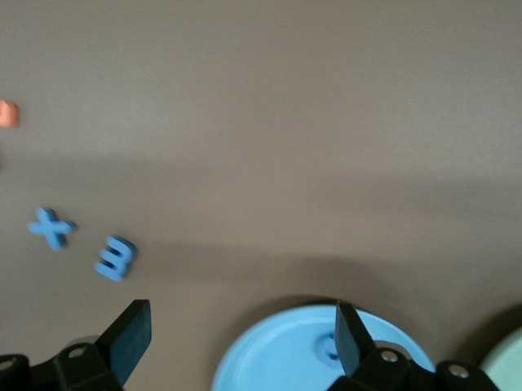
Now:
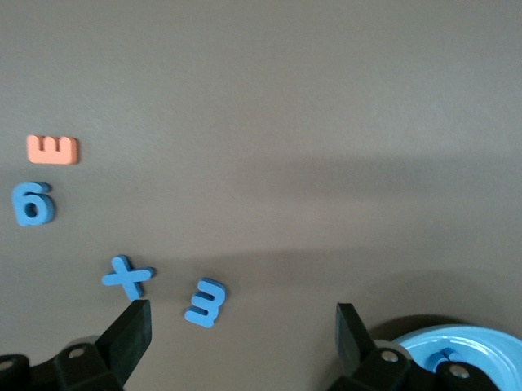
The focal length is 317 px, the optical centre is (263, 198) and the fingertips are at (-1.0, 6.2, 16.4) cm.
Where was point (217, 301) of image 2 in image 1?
[124, 258]
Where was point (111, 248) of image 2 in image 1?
[38, 201]
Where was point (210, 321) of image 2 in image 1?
[116, 275]
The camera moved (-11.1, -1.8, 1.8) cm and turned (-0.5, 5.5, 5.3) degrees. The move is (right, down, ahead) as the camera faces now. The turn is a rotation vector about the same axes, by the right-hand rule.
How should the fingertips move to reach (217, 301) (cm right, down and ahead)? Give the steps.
Match in image 1: (124, 258)
Lens distortion: small
With the camera's turn undone = (124, 258) rotated by (0.5, -5.5, -5.3) degrees = (93, 273)
Shift in x = 93 - 217 = -124 px
Pixels from centre = 93 - 263 = -170 px
Depth = (focal length * move right - pixels from centre * move ahead) / shift = (317 * (-11.1) - (-170) * 1.8) / (-124) = (-3518.7 - (-306)) / (-124) = -3212.7 / (-124) = 25.9 cm
Right of the camera = (x - centre x) * depth / focal length = (217 - 263) * 25.9 / 317 = -3.8 cm
Down from the camera = (y - centre y) * depth / focal length = (301 - 198) * 25.9 / 317 = 8.4 cm
From the fingertips = (right, down, depth) - fingertips = (-3.8, 8.4, 25.9) - (-1.0, 6.2, 16.4) = (-2.8, 2.2, 9.5) cm
Between the fingers? no
